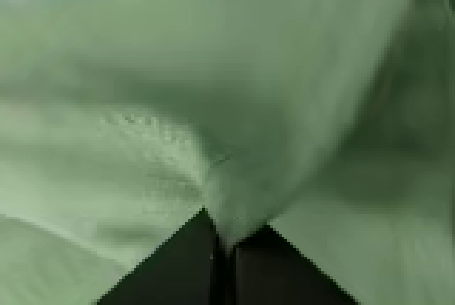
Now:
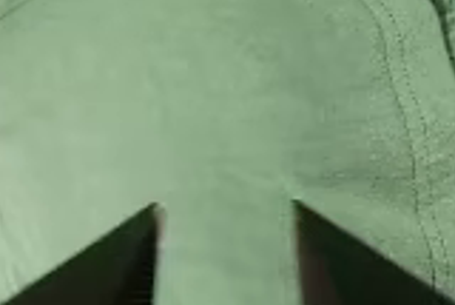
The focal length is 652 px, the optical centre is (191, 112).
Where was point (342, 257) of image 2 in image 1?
on the gripper
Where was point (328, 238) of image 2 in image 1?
on the gripper
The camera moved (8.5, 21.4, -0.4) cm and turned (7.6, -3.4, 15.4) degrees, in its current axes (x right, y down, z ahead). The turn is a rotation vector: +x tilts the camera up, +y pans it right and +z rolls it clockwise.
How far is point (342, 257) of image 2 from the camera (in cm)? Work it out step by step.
Match in image 1: it moves with the camera, so can't triangulate
Depth ≈ 15.2 cm
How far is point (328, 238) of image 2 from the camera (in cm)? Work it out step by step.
Match in image 1: it moves with the camera, so can't triangulate
Depth ≈ 16.4 cm
